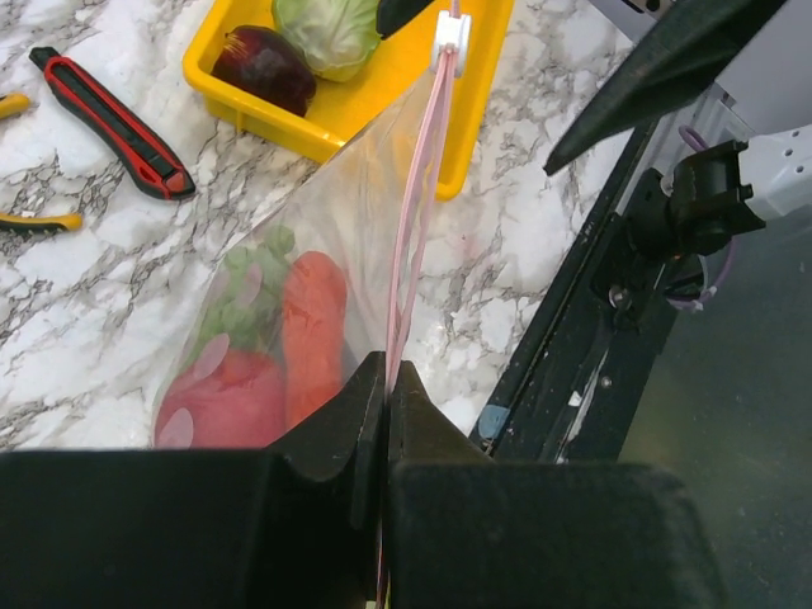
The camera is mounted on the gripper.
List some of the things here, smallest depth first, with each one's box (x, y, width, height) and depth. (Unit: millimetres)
1. white cord lock: [430, 10, 42, 69], 129 mm
2. yellow black handled tool: [0, 93, 82, 142], 361 mm
3. purple eggplant: [212, 25, 104, 92], 394 mm
4. red black utility knife: [29, 47, 166, 153], 398 mm
5. green cabbage: [272, 0, 109, 82], 426 mm
6. yellow plastic bin: [183, 0, 331, 200], 485 mm

